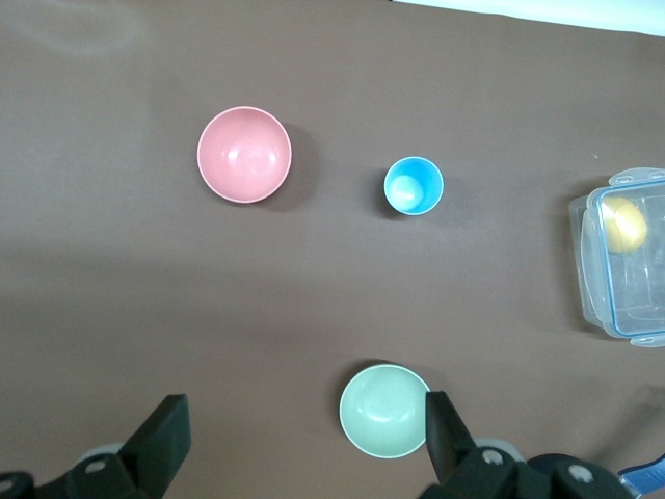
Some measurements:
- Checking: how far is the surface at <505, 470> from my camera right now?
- It's roughly 9.9 cm from the lens.
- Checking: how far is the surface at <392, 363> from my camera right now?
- It's roughly 61.5 cm from the lens.
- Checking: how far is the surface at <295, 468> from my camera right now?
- It's roughly 62.9 cm from the lens.
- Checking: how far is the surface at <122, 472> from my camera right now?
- It's roughly 10.2 cm from the lens.
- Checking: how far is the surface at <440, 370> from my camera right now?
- It's roughly 61.7 cm from the lens.
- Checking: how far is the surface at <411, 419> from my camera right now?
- It's roughly 61.4 cm from the lens.
